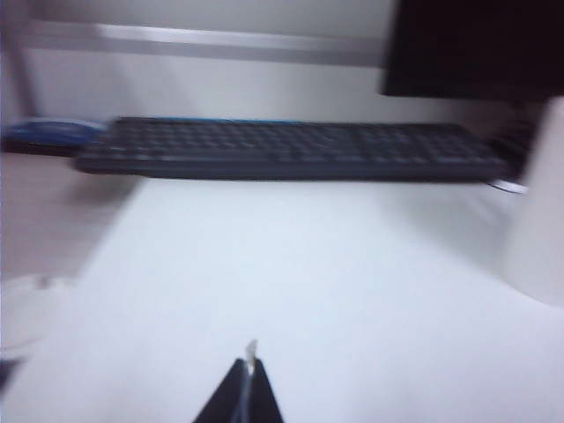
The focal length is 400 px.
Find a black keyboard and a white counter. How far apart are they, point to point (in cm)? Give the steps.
Black keyboard: at (291, 149), depth ≈ 42.4 cm
White counter: at (291, 273), depth ≈ 28.8 cm
Offset across the image ≈ 11.1 cm
Depth offset = 42.4 - 28.8 = 13.6 cm
Distance = sqrt(offset across the image^2 + depth offset^2) = sqrt(11.1^2 + 13.6^2) = 17.6 cm
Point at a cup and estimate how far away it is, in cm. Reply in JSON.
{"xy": [538, 230], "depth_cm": 26.2}
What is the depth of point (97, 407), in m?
0.194
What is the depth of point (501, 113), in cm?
59.0
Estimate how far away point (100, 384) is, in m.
0.205
